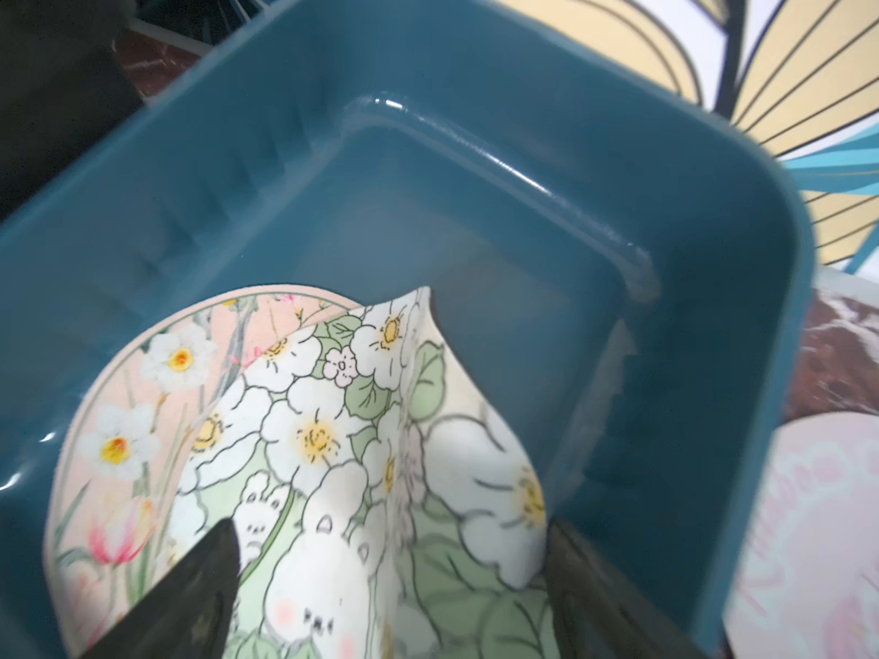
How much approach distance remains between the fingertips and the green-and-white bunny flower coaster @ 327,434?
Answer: 66 millimetres
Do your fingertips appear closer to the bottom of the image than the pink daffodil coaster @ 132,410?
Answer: yes
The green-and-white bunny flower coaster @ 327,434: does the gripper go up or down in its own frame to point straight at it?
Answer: down
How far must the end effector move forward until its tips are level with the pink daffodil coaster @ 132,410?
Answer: 76 millimetres
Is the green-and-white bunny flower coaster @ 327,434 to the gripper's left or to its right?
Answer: left
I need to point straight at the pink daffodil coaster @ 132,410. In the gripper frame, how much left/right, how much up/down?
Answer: left: 121 millimetres, then down: 24 millimetres
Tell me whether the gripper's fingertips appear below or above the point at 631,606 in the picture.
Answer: above
